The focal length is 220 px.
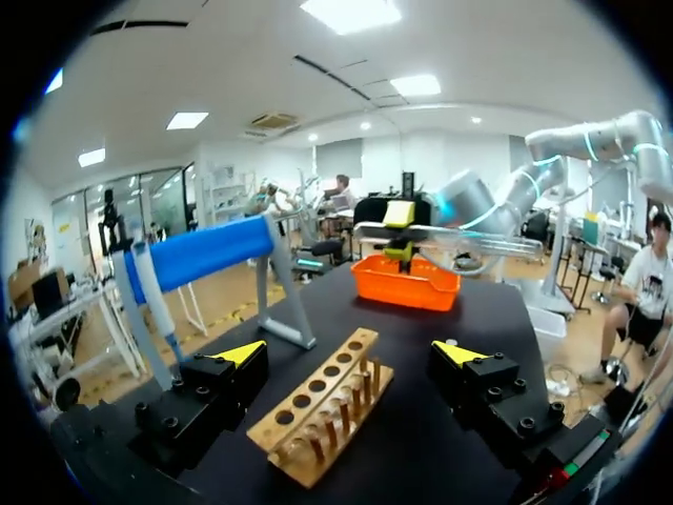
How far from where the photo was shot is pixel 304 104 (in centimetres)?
296.5

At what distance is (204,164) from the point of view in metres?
3.644

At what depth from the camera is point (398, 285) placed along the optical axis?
0.563 m

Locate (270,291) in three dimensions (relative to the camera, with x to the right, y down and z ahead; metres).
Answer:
(-0.893, 0.331, 2.482)

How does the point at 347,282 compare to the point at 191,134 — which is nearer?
the point at 347,282

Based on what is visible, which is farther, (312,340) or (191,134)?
(191,134)

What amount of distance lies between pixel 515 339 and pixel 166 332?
0.632 meters

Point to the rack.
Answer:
(321, 404)

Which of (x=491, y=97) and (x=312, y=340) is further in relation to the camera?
(x=491, y=97)

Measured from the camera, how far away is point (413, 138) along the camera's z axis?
454.1cm

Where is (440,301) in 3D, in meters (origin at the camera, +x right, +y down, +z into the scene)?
(0.232, 0.095, 0.524)

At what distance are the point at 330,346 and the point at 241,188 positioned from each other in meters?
4.905

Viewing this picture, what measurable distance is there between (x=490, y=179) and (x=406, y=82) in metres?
3.077

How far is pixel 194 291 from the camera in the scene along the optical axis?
251.2 centimetres

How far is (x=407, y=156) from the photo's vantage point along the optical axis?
4769 mm

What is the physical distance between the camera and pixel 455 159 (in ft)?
13.964

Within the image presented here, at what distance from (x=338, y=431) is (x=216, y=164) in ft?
16.880

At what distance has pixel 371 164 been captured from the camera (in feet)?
17.325
